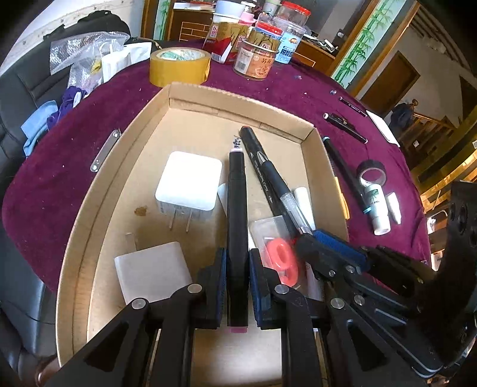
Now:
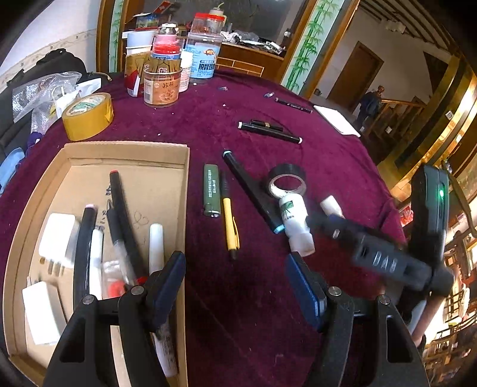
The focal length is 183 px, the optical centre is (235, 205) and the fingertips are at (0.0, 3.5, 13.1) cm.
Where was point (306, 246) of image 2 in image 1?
[386, 226]
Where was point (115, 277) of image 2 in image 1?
[271, 234]
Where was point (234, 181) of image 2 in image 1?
[334, 164]
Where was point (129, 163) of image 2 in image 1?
[250, 123]
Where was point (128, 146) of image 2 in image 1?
[254, 105]
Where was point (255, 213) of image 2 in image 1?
[351, 194]
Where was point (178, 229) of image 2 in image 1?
[312, 196]
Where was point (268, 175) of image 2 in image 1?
[361, 166]
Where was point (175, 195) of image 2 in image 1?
[301, 166]
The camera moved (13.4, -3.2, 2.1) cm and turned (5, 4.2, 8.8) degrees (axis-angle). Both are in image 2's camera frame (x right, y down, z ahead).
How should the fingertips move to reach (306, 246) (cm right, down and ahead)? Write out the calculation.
In image 1: (386, 226)
Lens distortion: too large to triangulate
Estimated depth ≈ 20.0 cm
Right of the camera ≈ 8.3 cm
Down from the camera ≈ 4.9 cm
From the fingertips = (right, down, depth) - fingertips = (8.3, 4.9, 20.0) - (0.0, 3.5, 13.1) = (8.3, 1.4, 6.9) cm
If I closed now, would that point be between the fingertips? no
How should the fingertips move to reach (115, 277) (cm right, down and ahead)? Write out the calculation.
In image 1: (271, 234)
Lens distortion: too large to triangulate
Estimated depth ≈ 13.4 cm
Right of the camera ≈ -11.3 cm
Down from the camera ≈ 6.8 cm
From the fingertips = (right, down, depth) - fingertips = (-11.3, 6.8, 13.4) - (0.0, 3.5, 13.1) = (-11.3, 3.3, 0.3) cm
If I closed now, would that point be between the fingertips? no
